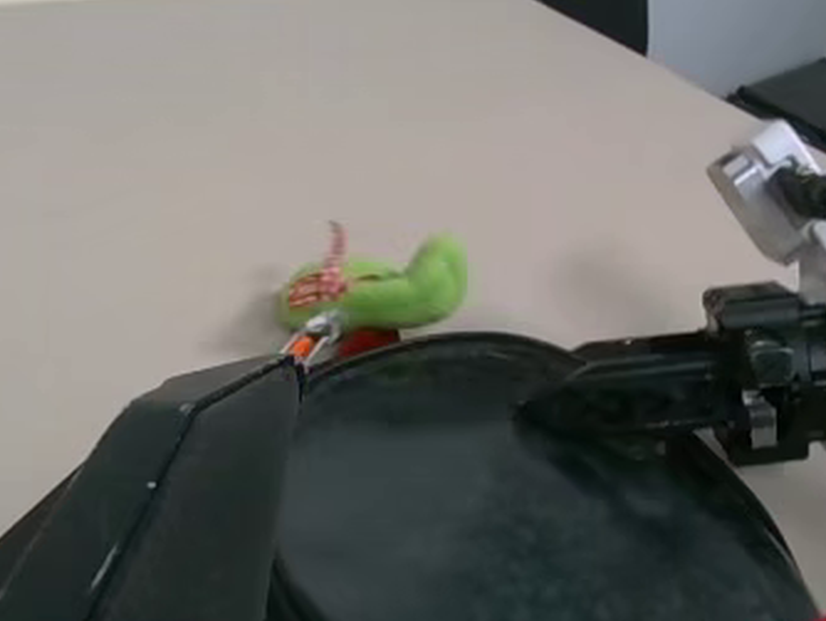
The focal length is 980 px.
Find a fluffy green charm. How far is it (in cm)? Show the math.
Pixel: (379, 295)
Edge pixels: (291, 277), (466, 284)
Size in pixels = √((466 - 291)² + (284 - 277)²) = 175 px
Actual size ≈ 6.3 cm
Distance from the camera = focal length · actual size / size in pixels = 980 · 6.3 / 175 = 35.3 cm
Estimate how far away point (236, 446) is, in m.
0.083
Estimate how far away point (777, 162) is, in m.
0.335
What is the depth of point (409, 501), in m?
0.288
